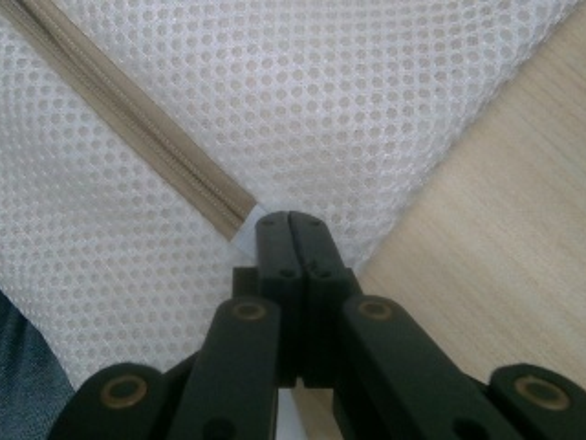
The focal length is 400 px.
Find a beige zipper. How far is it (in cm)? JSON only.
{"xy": [147, 129], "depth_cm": 10.0}
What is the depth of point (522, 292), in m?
0.102
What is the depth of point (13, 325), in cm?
19.0
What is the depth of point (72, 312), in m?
0.097
